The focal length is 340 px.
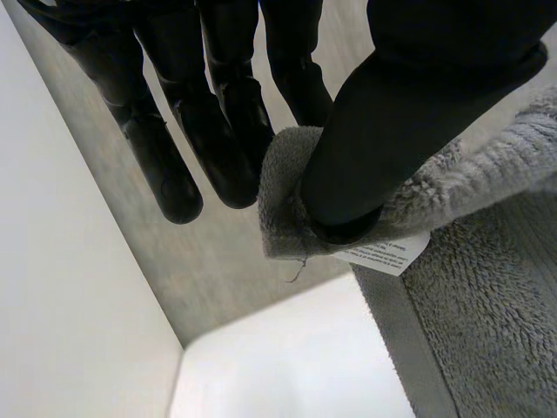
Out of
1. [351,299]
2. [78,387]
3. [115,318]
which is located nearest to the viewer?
[78,387]

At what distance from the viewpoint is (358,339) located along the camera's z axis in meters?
0.559

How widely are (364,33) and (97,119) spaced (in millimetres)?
564

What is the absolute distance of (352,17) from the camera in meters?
0.686

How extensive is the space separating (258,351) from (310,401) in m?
0.177

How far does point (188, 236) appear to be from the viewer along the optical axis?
73.3cm

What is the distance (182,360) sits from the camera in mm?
703

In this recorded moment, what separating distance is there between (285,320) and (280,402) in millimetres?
214

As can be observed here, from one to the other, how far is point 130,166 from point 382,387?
1.961ft

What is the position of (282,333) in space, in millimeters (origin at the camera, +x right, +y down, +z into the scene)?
(6, 235, 661)

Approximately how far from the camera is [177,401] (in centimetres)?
58.9

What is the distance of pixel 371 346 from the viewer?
0.533m

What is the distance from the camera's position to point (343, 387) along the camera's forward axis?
474 millimetres

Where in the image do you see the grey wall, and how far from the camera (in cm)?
[218, 262], 75.2 cm

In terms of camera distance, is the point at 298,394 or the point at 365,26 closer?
the point at 298,394

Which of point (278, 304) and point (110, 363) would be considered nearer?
point (110, 363)

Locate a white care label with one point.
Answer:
(382,254)

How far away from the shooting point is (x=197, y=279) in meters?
0.754

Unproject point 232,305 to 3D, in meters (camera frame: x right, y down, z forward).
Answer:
(-0.106, 0.212, 0.775)
